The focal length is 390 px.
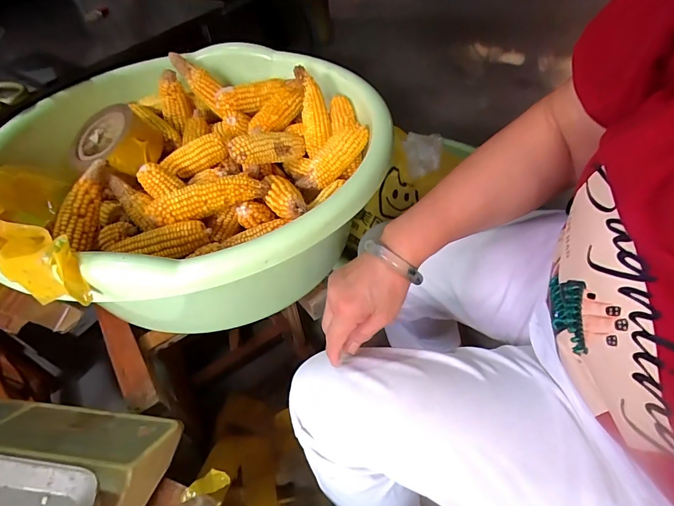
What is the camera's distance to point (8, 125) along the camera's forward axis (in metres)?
0.620

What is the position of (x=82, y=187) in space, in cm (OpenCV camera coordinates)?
(-33.6, -8.6, 52.7)

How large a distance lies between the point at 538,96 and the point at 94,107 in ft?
6.616

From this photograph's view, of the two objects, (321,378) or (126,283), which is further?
(321,378)

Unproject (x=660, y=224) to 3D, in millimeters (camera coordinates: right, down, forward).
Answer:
(144, -13, 173)

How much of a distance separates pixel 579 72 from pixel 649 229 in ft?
0.512

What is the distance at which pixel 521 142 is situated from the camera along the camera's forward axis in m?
0.363

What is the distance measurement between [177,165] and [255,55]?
306 mm

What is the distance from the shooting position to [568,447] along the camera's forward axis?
291 mm

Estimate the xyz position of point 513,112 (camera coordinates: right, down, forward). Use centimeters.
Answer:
(88.3, -69.8, 196.3)

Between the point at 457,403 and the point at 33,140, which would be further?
the point at 33,140

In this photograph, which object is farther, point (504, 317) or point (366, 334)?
point (504, 317)

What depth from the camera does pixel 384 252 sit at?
1.245 ft

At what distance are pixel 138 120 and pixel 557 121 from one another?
0.578m

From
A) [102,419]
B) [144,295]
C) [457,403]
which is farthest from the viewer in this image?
[102,419]

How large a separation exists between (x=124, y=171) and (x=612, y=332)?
0.630 meters

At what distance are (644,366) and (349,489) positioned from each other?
1.160ft

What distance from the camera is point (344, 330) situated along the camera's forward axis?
373 mm

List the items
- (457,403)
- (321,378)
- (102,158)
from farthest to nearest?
1. (102,158)
2. (321,378)
3. (457,403)

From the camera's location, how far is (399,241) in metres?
0.379

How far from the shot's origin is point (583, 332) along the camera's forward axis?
0.762 feet

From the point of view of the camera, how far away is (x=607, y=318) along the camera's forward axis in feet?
0.707

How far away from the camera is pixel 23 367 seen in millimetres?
918
